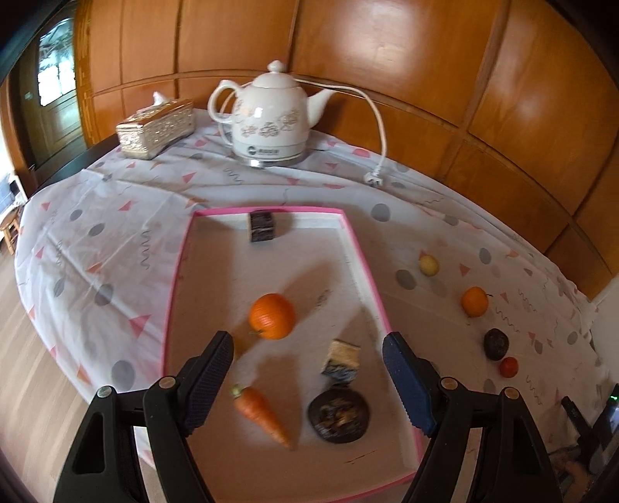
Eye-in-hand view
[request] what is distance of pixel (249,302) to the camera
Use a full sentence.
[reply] In this image, the depth of pixel (249,302) is roughly 22 centimeters.
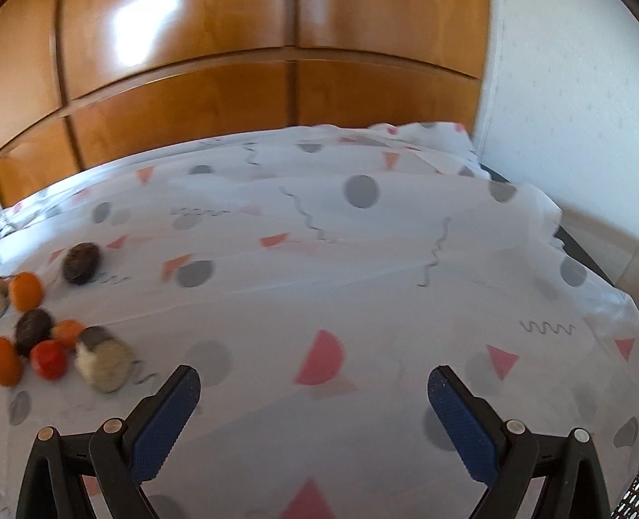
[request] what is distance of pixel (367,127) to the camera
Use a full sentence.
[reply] In this image, the depth of pixel (367,127) is roughly 45 centimeters.
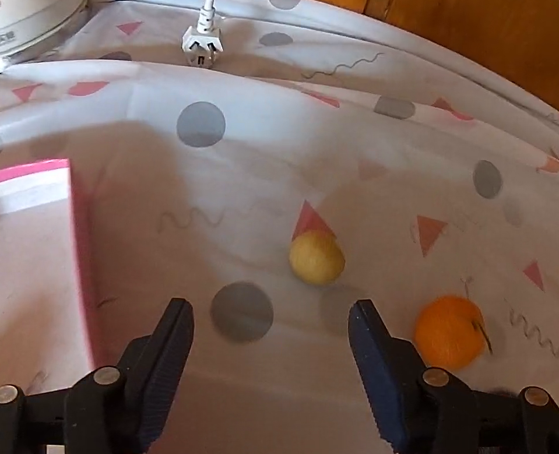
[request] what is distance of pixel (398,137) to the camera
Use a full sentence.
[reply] In this image, the depth of pixel (398,137) is roughly 24 centimeters.
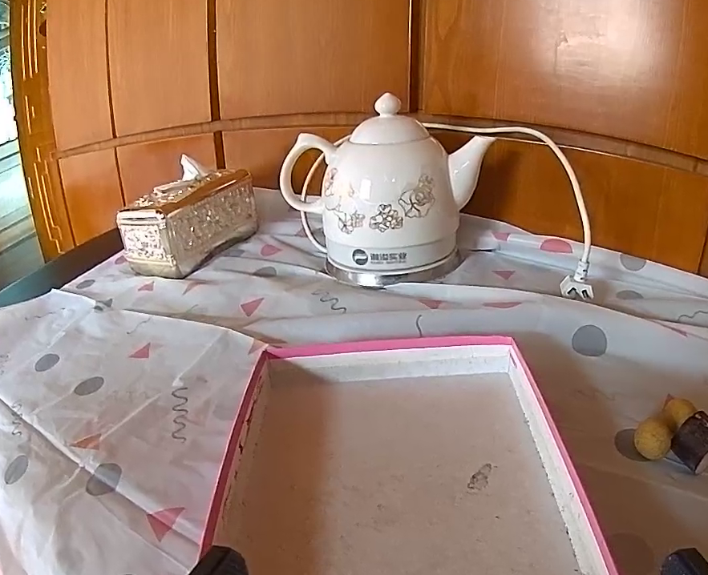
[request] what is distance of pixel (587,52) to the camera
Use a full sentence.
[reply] In this image, the depth of pixel (587,52) is roughly 46 centimeters.
